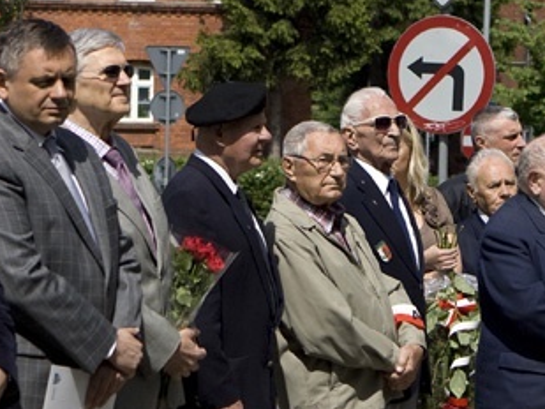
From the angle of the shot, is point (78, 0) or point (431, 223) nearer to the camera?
point (431, 223)

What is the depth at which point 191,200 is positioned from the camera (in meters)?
7.05

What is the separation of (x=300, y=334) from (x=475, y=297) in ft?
6.08

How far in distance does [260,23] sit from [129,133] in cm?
575

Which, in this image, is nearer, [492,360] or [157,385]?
[157,385]

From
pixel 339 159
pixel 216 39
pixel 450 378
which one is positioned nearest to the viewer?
pixel 339 159

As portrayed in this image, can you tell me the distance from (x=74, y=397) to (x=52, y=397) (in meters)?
0.08

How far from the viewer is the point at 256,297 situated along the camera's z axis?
6.97m

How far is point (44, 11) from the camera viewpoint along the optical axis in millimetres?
61656

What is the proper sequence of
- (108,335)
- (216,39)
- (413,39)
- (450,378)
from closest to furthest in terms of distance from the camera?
(108,335) → (450,378) → (413,39) → (216,39)

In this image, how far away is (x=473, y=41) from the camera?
12.8m

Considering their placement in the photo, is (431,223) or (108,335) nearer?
(108,335)

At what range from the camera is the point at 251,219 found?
711 cm

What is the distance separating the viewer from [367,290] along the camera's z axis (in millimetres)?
7457

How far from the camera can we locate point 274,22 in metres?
60.2

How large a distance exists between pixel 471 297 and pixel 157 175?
99.1ft

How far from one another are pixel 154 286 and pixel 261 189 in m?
37.5

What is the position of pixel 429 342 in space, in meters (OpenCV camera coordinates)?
(0.76, 0.67, 8.83)

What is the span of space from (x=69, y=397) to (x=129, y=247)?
735 mm

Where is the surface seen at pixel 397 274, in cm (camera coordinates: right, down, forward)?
(57, 31, 823)

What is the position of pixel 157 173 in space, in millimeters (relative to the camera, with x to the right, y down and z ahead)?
(-2455, -661, 38960)

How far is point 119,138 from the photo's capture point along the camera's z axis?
270 inches

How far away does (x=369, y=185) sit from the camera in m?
8.28
